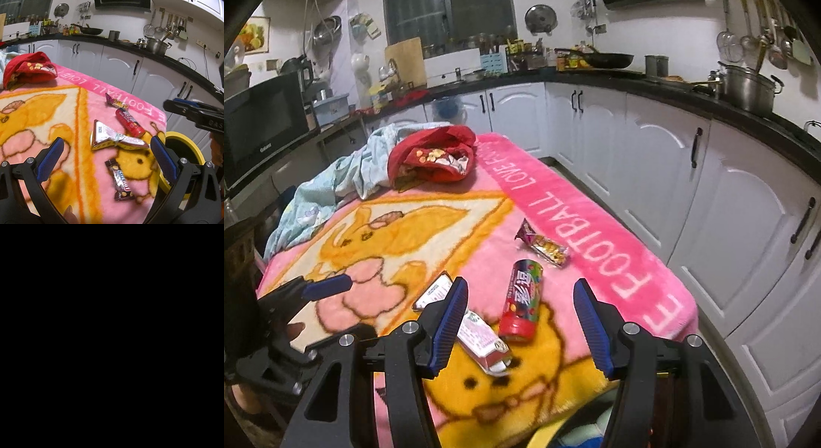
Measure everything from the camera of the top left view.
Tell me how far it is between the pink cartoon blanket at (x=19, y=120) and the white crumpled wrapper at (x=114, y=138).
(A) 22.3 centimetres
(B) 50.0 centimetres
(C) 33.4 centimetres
A

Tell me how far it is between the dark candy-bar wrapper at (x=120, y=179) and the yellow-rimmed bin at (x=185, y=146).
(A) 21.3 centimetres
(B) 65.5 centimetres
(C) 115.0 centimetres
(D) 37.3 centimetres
D

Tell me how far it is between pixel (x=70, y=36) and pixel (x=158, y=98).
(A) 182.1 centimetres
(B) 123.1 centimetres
B

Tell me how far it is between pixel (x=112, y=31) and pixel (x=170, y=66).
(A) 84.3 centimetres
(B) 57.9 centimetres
A

